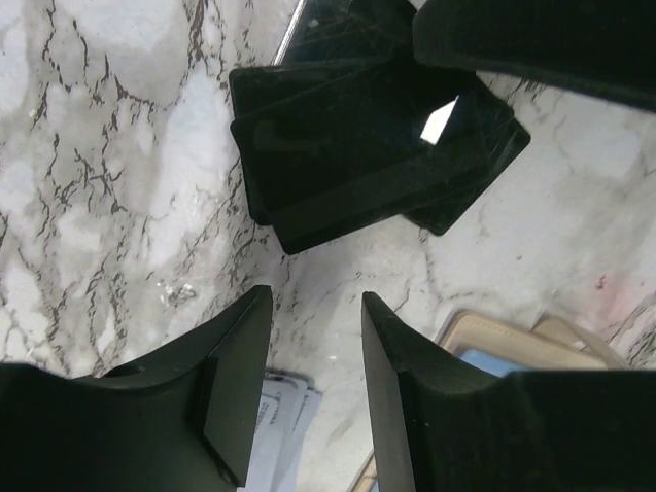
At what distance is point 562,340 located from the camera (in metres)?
0.189

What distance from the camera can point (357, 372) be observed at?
18.6 centimetres

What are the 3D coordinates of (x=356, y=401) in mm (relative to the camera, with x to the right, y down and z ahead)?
(14, 75, 191)

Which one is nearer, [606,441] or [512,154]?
[606,441]

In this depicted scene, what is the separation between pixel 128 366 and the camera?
0.252 ft

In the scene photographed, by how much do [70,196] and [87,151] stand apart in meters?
0.018

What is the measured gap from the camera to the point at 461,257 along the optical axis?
0.172 metres

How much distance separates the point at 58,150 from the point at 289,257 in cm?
9.3

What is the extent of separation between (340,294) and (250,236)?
4.5cm

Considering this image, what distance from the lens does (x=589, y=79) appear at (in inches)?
3.13

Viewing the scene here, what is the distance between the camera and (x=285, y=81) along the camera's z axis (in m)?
0.138

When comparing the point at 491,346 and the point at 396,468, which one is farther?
the point at 491,346

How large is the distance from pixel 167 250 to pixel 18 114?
2.66 inches

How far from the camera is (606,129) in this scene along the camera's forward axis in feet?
0.525

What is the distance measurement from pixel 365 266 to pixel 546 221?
3.14 inches

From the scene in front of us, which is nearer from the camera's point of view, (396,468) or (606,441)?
(606,441)

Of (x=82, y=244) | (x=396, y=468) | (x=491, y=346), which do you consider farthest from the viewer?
(x=491, y=346)

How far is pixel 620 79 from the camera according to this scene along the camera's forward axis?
0.075 meters

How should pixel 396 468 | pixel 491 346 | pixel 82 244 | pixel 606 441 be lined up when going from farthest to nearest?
pixel 491 346 > pixel 82 244 > pixel 396 468 > pixel 606 441

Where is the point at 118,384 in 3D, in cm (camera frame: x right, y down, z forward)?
(-3.1, 2.1, 5.9)

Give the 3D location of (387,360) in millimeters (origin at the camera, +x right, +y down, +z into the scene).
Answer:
(12, 23, 82)

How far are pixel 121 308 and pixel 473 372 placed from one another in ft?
0.474

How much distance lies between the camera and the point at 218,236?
0.160 meters
